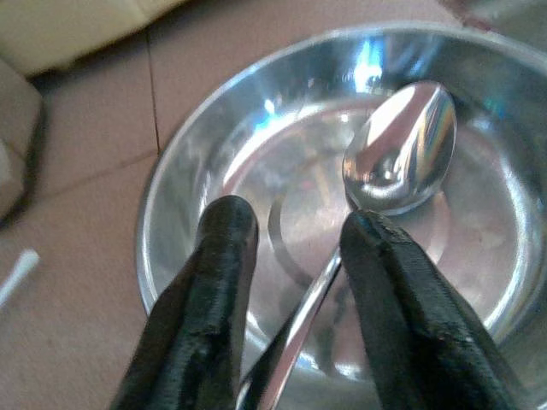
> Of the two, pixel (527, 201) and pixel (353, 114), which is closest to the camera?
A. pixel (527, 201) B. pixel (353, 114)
A
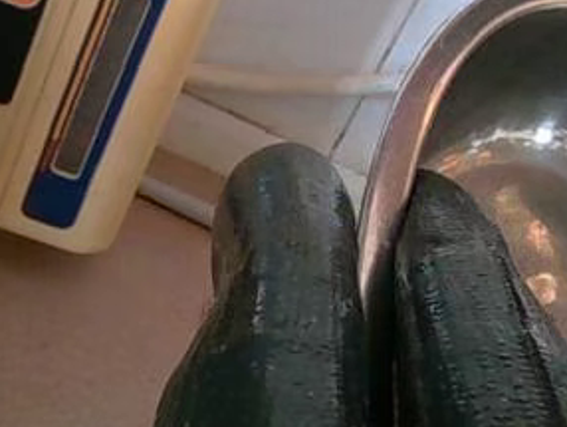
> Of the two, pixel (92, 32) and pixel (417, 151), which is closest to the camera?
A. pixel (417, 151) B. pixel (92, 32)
A
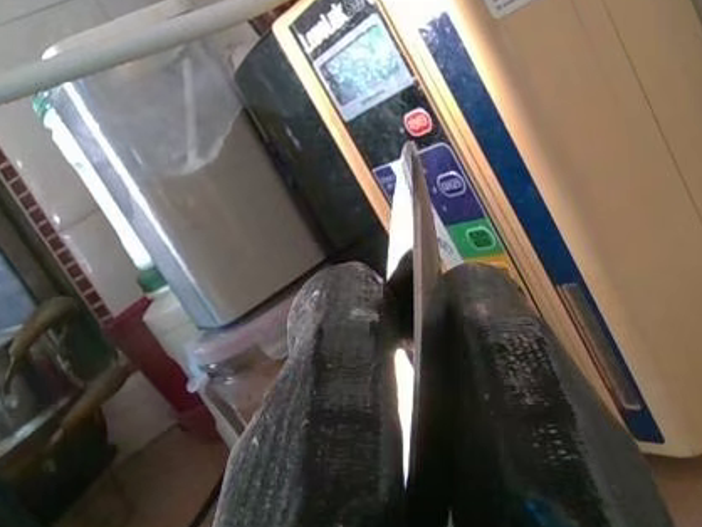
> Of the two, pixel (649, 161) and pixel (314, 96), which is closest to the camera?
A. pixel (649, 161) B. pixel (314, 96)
A
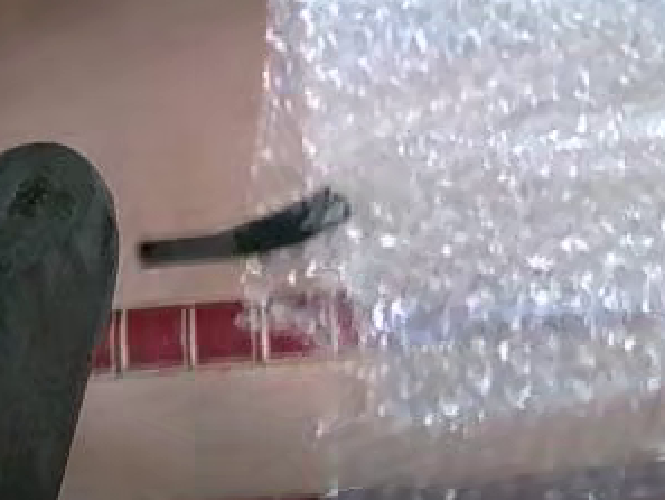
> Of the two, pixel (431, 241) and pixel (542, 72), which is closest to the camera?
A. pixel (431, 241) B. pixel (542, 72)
A
